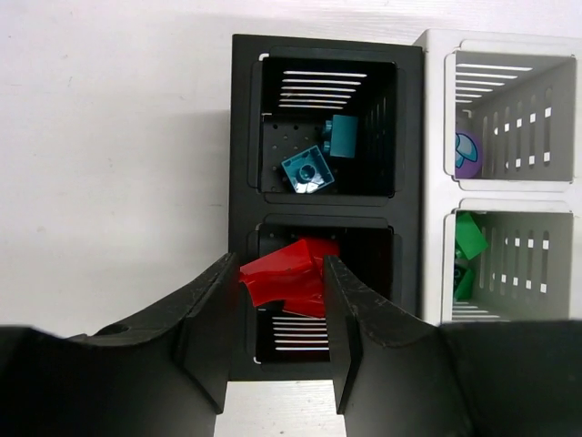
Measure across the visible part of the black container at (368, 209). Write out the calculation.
True span ≈ 10.6 cm
Edge pixels: (230, 172), (420, 176)
Span in pixels = sqrt((420 - 230)^2 + (176 - 172)^2) = 190 px
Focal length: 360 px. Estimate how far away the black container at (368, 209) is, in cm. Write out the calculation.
Distance from the camera = focal length * true span / span in pixels = 360 * 10.6 / 190 = 20.1 cm
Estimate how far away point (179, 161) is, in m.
0.32
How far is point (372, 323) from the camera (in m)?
0.08
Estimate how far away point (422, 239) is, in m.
0.20
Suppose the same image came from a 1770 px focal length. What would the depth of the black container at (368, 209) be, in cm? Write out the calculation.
Distance from the camera = focal length * true span / span in pixels = 1770 * 10.6 / 190 = 98.7 cm
